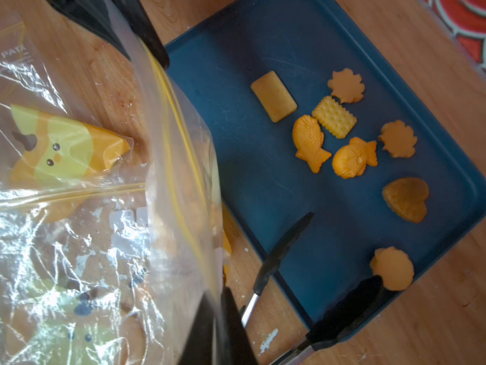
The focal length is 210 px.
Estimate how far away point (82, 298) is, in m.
0.24
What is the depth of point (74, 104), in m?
0.25
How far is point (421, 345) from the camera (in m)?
0.24
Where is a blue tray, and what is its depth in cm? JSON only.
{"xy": [288, 33], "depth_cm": 29.2}
